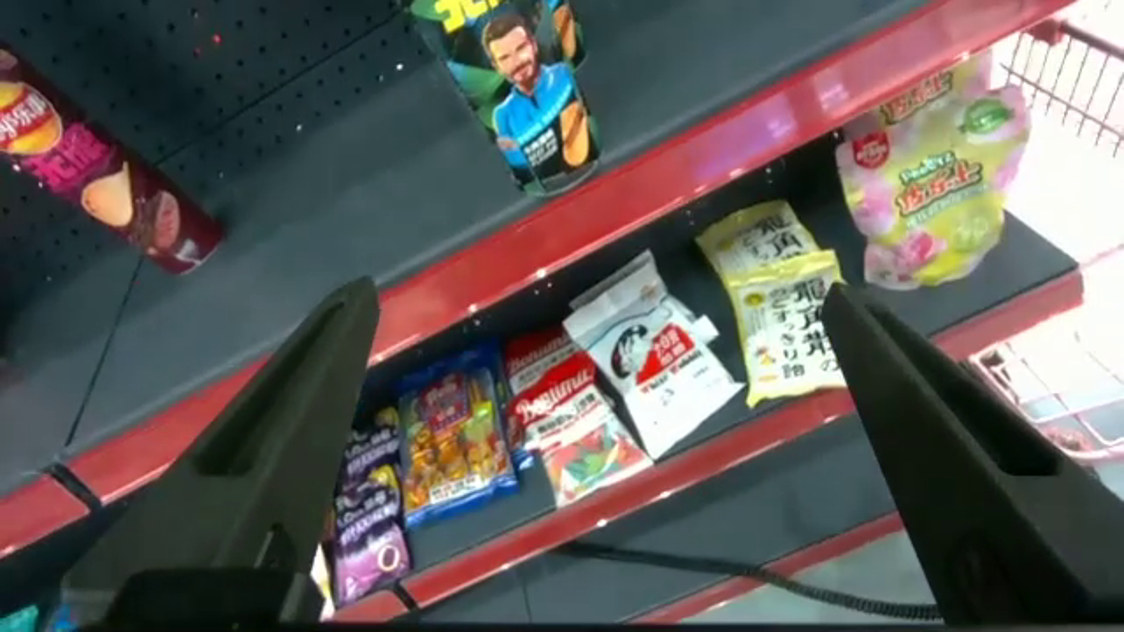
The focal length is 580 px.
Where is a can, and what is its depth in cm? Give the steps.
Position in the image: (57, 148)
Opposite edges: (65, 198), (112, 140)
Apparent size = √((112 − 65)² + (198 − 140)²) = 75 px
Real size ≈ 5.9 cm
Depth = focal length × real size ÷ apparent size = 580 × 5.9 ÷ 75 = 45.6 cm
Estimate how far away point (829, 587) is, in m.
0.95
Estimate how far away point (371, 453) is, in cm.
84.6
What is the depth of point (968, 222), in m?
0.62
